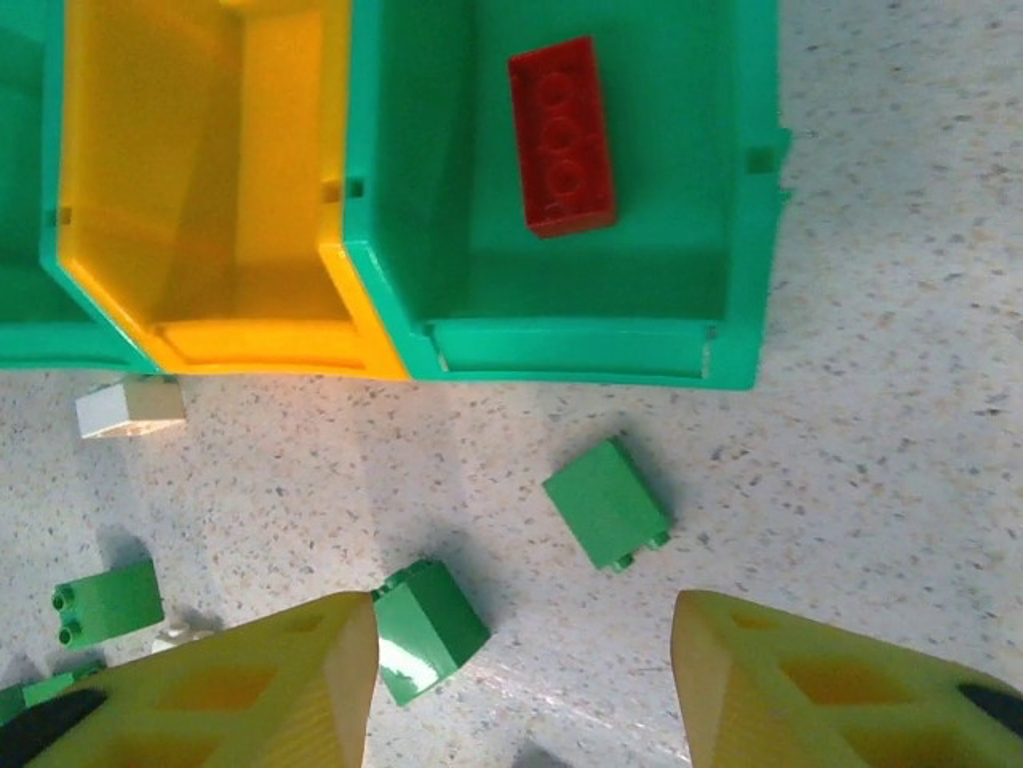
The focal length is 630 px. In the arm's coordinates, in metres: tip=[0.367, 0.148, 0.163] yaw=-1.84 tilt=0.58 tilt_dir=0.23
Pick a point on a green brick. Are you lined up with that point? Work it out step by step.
Green brick: at (601, 496)
Going straight down, the gripper lands at: (638, 502)
Error right in the picture ≈ -0.013 m
Error up in the picture ≈ 0.002 m
Picture right, in the arm's axes = (cos(yaw), sin(yaw)) = (cos(-1.84), sin(-1.84)) = (-0.266, -0.964)
Picture up, in the arm's axes = (-sin(yaw), cos(yaw)) = (0.964, -0.266)
Move = error right × picture right + error up × picture up = -0.013 × (-0.266, -0.964) + 0.002 × (0.964, -0.266) = (0.005, 0.012) m
New position = tip + move = (0.367, 0.148) + (0.005, 0.012) = (0.372, 0.160) m
Distance to move = √(0.005² + 0.012²) = 0.013 m
Lined up (within 0.02 m)? 0.013 < 0.02, so yes
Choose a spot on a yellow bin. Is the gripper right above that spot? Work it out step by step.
Yellow bin: at (208, 104)
Going straight down, the gripper lands at: (638, 502)
Error right in the picture ≈ -0.182 m
Error up in the picture ≈ 0.171 m
Picture right, in the arm's axes = (cos(yaw), sin(yaw)) = (cos(-1.84), sin(-1.84)) = (-0.266, -0.964)
Picture up, in the arm's axes = (-sin(yaw), cos(yaw)) = (0.964, -0.266)
Move = error right × picture right + error up × picture up = -0.182 × (-0.266, -0.964) + 0.171 × (0.964, -0.266) = (0.213, 0.130) m
New position = tip + move = (0.367, 0.148) + (0.213, 0.130) = (0.580, 0.278) m
Distance to move = √(0.213² + 0.130²) = 0.250 m
Lined up (within 0.02 m)? 0.250 ≥ 0.02, so no
